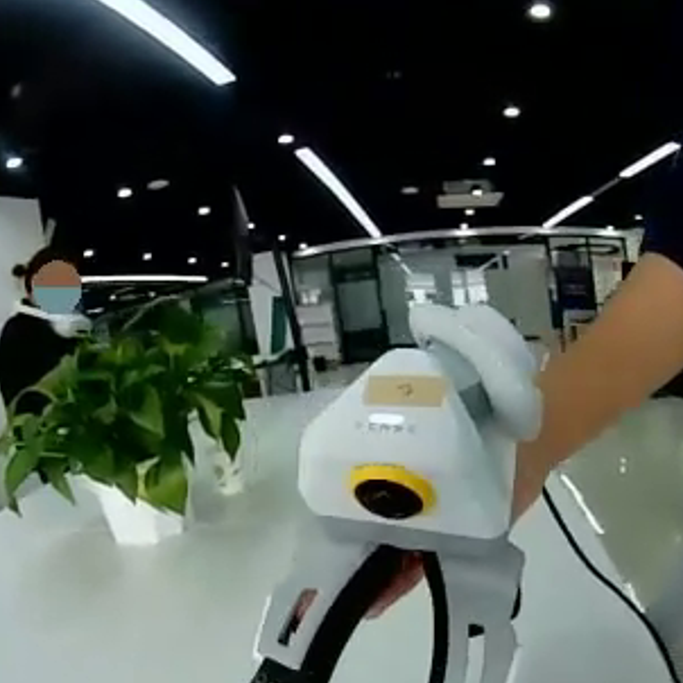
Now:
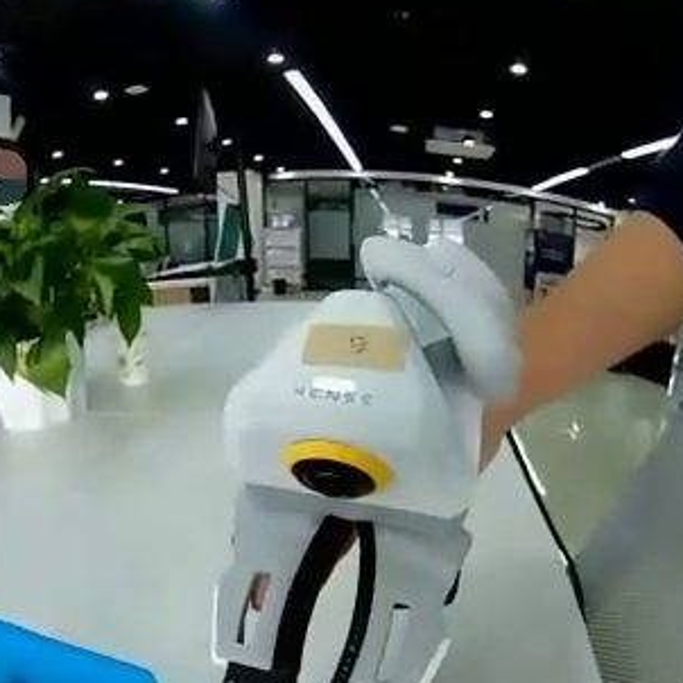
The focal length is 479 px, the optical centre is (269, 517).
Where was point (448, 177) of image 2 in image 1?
[463, 229]
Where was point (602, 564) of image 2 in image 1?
[672, 609]
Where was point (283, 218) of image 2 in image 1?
[312, 293]
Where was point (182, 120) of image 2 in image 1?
[204, 210]
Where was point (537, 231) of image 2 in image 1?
[555, 269]
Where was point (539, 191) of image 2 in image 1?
[550, 227]
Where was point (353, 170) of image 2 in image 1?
[373, 237]
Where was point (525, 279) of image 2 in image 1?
[553, 318]
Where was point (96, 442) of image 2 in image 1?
[207, 552]
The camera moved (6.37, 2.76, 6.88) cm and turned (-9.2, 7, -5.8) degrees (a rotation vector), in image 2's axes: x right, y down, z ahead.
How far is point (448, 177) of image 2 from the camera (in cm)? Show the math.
Same point in image 1: (463, 229)
Lens distortion: too large to triangulate
Depth ≈ 436.0 cm
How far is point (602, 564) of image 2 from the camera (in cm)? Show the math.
Same point in image 1: (672, 609)
Lens distortion: too large to triangulate
Depth ≈ 29.3 cm
